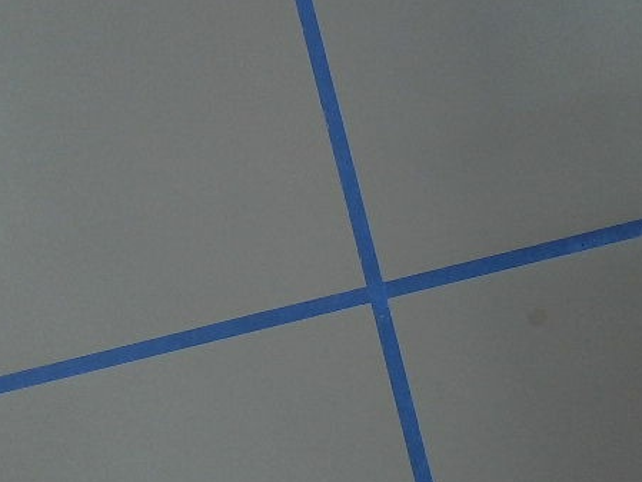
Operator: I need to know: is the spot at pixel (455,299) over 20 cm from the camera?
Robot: Yes
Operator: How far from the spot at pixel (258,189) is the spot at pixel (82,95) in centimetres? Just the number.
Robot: 12.2
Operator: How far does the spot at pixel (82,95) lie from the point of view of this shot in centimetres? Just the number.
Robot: 40.6
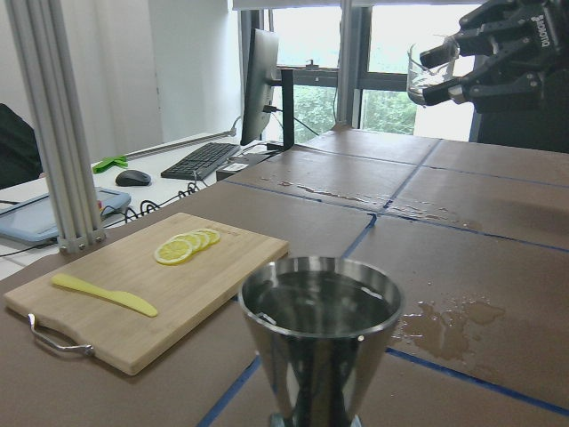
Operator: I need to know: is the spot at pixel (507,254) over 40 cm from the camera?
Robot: Yes
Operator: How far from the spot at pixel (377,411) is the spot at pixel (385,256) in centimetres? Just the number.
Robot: 31.8
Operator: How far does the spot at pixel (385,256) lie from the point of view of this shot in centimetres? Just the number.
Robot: 67.9
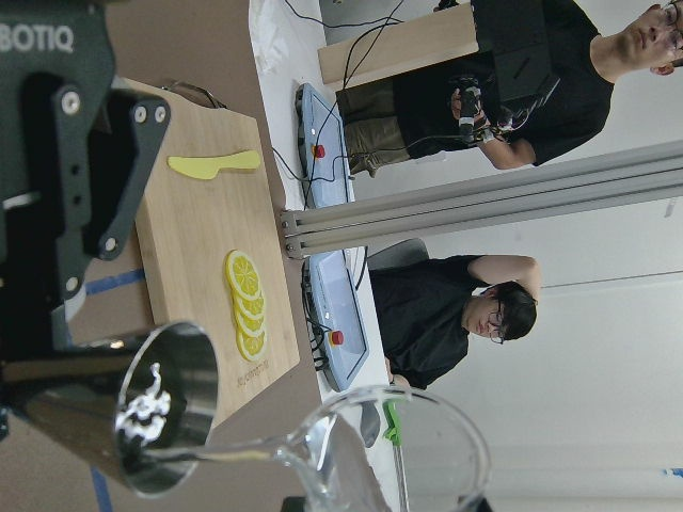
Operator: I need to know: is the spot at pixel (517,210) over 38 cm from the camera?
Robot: Yes
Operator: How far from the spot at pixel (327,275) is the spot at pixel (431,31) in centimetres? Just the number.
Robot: 65.8
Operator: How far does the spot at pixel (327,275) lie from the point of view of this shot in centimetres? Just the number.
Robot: 105.3
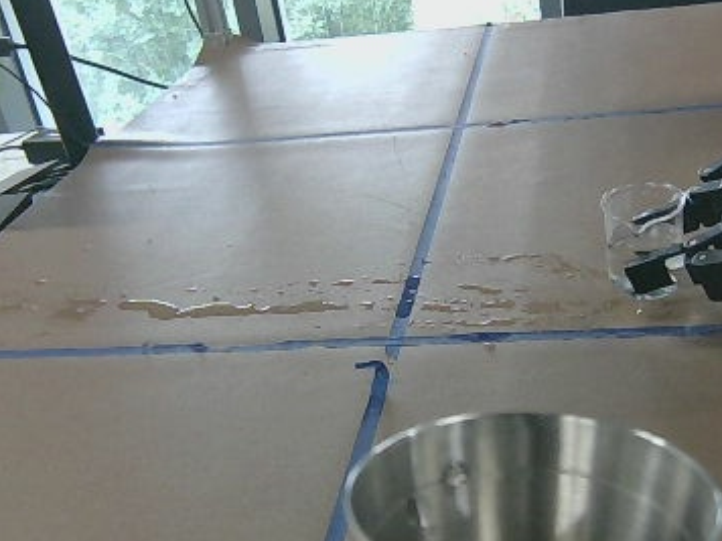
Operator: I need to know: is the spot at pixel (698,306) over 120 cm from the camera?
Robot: No
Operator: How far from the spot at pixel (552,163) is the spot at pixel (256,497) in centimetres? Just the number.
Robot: 46.0
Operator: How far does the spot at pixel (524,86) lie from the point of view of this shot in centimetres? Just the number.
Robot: 104.0
